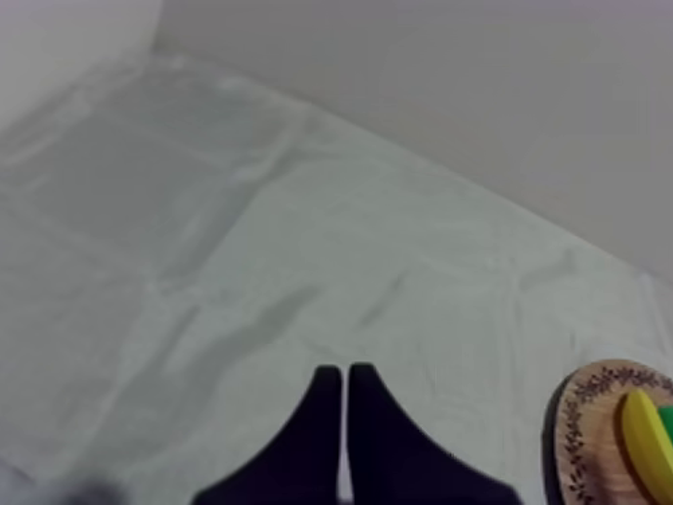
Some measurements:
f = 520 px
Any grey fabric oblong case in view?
No.
